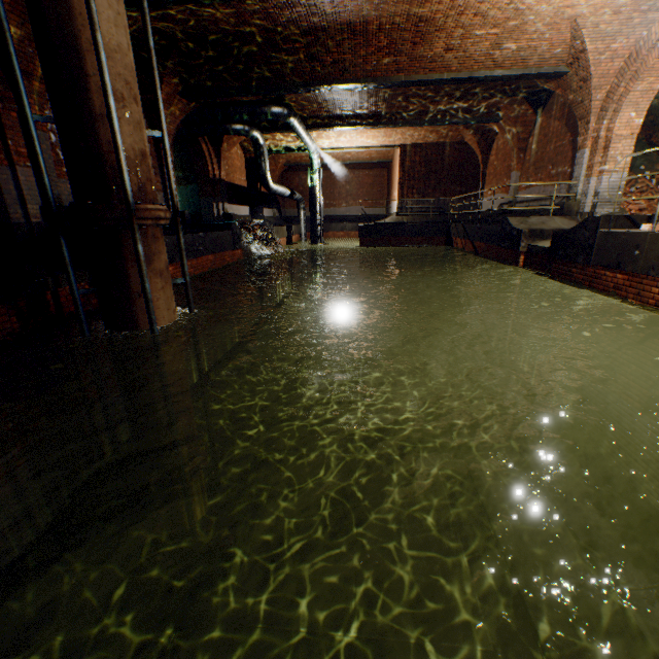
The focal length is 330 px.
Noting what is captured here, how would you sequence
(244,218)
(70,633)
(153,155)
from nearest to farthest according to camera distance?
(70,633)
(153,155)
(244,218)

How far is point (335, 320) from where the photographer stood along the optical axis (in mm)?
18531

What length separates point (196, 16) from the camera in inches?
292

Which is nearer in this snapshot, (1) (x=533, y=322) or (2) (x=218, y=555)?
(2) (x=218, y=555)

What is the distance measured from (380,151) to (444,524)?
23.1 metres

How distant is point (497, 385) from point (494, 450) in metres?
2.88

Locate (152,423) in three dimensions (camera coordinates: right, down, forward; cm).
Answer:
(-284, 151, 530)

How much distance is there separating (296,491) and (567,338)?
23.6ft

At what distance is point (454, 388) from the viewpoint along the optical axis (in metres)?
10.8

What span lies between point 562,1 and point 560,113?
18.7 ft

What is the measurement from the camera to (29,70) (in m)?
6.74

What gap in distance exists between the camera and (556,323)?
8188mm

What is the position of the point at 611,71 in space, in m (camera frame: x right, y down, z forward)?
(7.79, -7.14, 9.12)

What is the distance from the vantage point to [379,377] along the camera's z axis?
12391 mm

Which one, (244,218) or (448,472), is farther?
(244,218)

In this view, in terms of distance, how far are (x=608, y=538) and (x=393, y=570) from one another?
3538 millimetres

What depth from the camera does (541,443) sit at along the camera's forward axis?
7.61m

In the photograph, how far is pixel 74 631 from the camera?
173 inches

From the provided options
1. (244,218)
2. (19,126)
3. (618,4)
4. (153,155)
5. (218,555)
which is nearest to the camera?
(218,555)

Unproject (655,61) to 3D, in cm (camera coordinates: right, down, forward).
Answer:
(807, -665, 816)

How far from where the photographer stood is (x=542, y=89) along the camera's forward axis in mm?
12250

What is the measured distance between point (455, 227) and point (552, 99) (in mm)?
5998
